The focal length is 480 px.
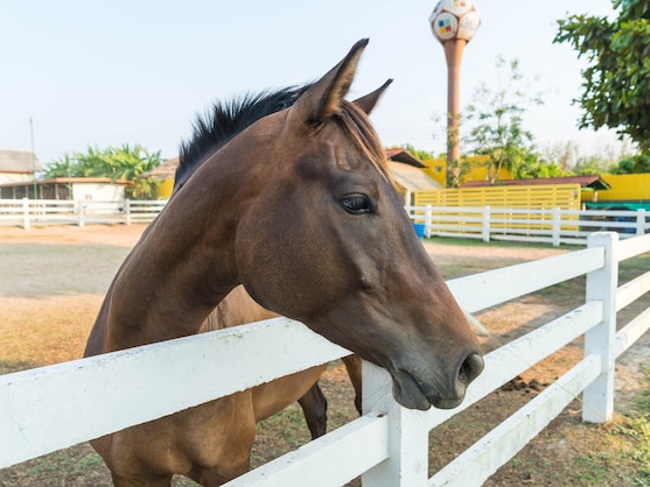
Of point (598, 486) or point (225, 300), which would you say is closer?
point (225, 300)

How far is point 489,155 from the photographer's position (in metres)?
24.5

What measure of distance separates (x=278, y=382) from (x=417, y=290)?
4.16ft

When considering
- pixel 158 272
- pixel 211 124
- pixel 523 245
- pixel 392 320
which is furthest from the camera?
pixel 523 245

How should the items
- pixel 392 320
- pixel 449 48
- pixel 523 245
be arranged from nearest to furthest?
pixel 392 320 < pixel 523 245 < pixel 449 48

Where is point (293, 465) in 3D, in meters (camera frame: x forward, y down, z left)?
(1.34, 0.62, 0.09)

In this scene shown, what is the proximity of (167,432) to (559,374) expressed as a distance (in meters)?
3.90

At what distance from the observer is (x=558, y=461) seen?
2981mm

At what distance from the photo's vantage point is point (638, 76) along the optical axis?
17.7ft

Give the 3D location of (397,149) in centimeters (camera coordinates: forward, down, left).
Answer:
(2991, -580, -446)

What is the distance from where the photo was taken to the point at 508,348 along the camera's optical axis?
2.35 m

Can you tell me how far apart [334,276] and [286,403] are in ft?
4.93

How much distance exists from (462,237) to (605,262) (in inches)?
580

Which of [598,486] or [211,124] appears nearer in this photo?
[211,124]

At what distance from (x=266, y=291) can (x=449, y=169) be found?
25141mm

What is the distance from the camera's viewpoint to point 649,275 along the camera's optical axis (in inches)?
184

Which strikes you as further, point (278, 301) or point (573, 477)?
point (573, 477)

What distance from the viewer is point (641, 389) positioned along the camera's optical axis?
4.07 metres

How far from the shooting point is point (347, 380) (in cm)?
446

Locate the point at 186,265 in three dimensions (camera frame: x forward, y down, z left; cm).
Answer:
(142, 6, 41)

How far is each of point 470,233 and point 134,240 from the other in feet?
40.6

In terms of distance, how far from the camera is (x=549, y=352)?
8.92 ft

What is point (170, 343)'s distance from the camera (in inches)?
44.7
